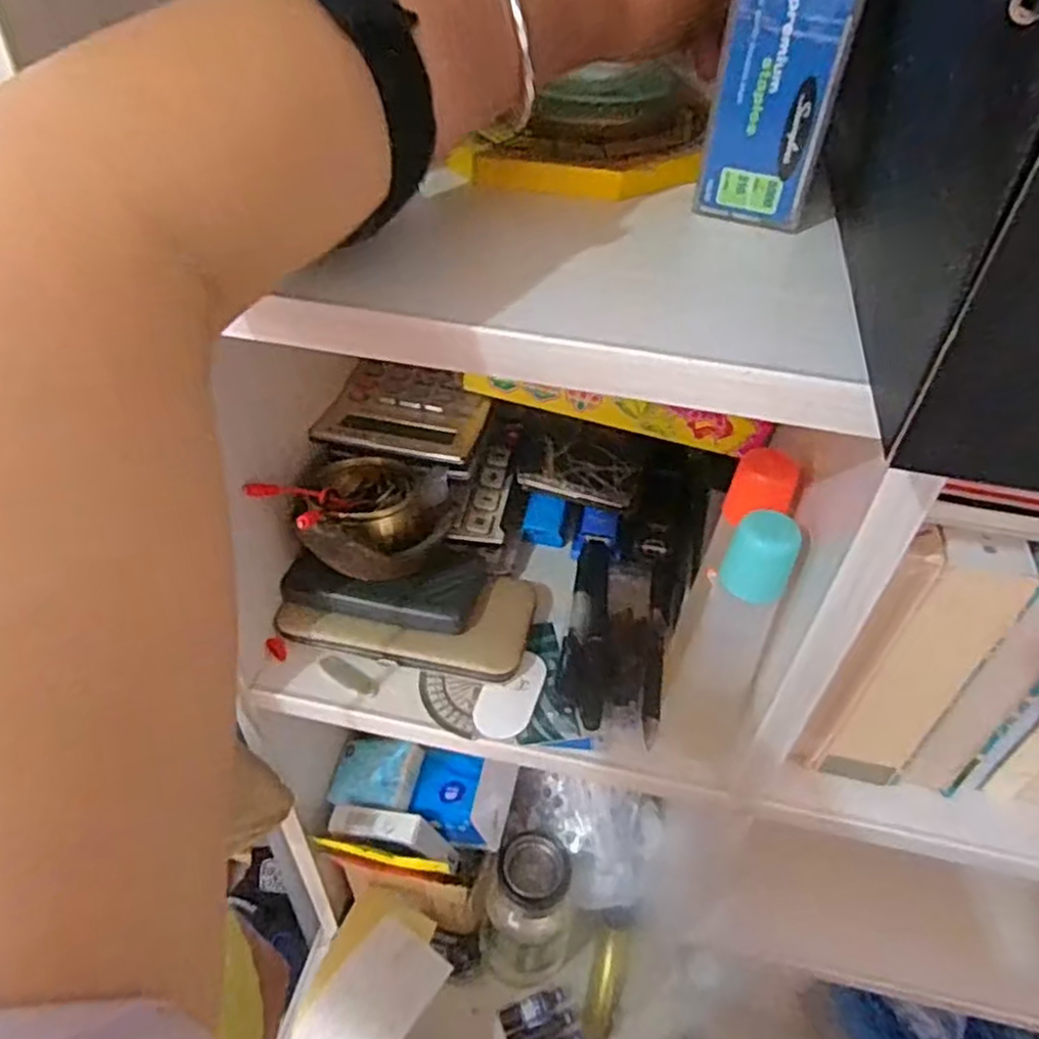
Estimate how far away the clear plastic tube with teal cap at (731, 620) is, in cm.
39.1
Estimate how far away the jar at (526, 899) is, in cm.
71.7
